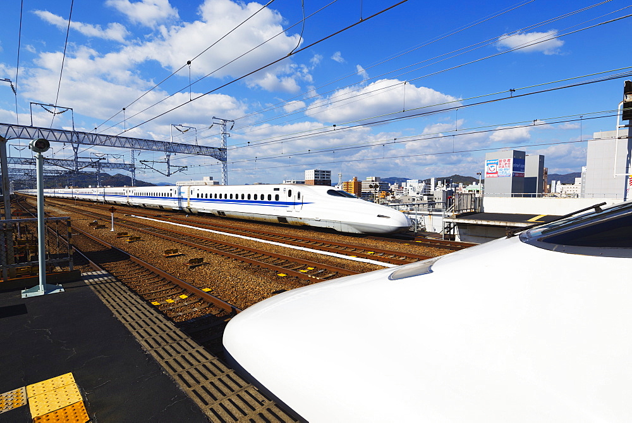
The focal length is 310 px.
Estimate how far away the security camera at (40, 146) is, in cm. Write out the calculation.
Opposite edges: (28, 145), (50, 145)
Actual span ≈ 34.6 cm
Apparent span = 50 − 28 = 22 px
Depth = focal length × actual span / apparent span = 310 × 34.6 / 22 = 487.5 cm
